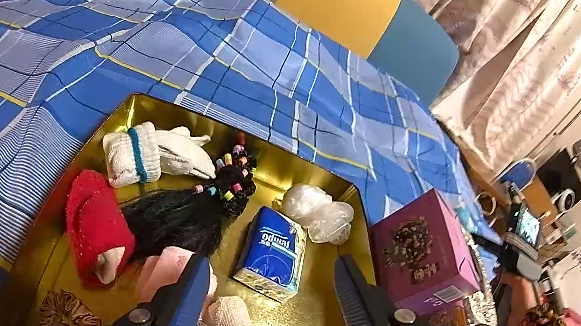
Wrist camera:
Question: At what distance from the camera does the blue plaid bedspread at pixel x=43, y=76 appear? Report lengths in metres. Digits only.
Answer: 0.249

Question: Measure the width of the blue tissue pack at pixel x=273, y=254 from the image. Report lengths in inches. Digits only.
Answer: 2.2

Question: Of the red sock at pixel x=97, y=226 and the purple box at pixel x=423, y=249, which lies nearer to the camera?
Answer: red sock

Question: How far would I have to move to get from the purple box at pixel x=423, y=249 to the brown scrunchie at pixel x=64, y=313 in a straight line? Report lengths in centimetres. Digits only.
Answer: 29.3

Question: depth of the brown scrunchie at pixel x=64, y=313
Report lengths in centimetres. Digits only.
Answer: 14.0

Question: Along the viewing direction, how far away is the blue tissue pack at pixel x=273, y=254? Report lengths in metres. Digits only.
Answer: 0.239

